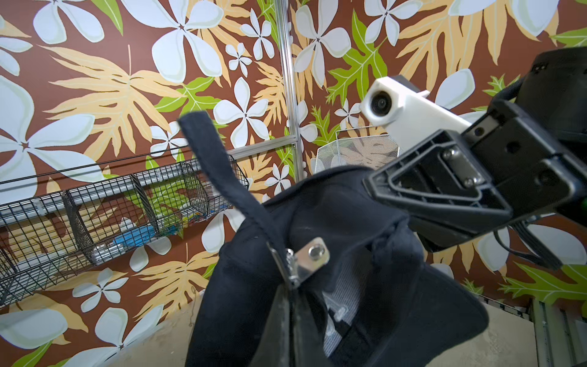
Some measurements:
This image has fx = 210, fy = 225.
Input: Which has the larger depth value, the spot at (317, 70) or the spot at (202, 119)?
Output: the spot at (317, 70)
Input: Which has the larger depth value, the spot at (369, 81) or the spot at (461, 24)?
Output: the spot at (369, 81)
Input: Which has the larger depth value, the spot at (458, 135) or the spot at (173, 204)?
Output: the spot at (173, 204)
Input: Estimate the camera's range to the spot at (531, 296).
Output: 19.8 inches
